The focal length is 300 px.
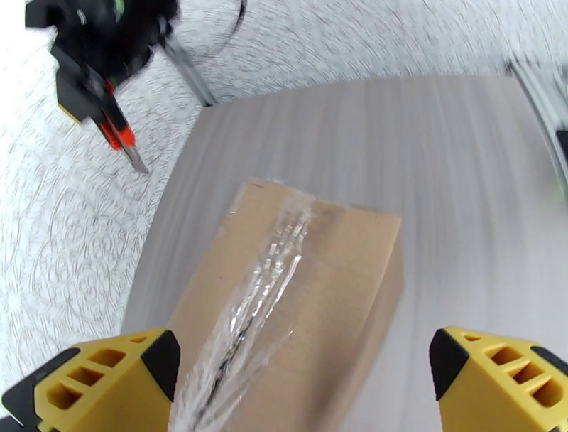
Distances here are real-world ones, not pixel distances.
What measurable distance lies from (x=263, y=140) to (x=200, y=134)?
17.5 cm

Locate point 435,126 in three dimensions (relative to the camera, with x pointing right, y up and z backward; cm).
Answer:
(20.7, 12.3, -41.5)

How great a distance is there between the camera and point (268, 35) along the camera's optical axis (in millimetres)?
543

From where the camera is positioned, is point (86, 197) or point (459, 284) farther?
point (86, 197)

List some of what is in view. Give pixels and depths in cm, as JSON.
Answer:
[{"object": "red-handled box cutter", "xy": [116, 133], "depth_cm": 22.8}]

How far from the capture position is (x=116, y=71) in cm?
15.6

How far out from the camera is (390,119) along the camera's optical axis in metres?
0.450

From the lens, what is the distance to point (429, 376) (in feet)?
0.837

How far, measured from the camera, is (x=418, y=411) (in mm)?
238

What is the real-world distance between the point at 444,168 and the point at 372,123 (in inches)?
5.52

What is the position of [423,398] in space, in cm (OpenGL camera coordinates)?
(13.0, -20.3, -24.4)

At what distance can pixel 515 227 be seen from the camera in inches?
11.76

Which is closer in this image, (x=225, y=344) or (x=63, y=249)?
(x=225, y=344)

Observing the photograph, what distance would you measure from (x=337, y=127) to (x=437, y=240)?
0.247 m

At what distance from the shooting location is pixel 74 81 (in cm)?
13.7

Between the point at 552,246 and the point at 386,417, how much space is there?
0.934 feet

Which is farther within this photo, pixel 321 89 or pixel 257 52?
pixel 257 52

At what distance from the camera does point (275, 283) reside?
199mm
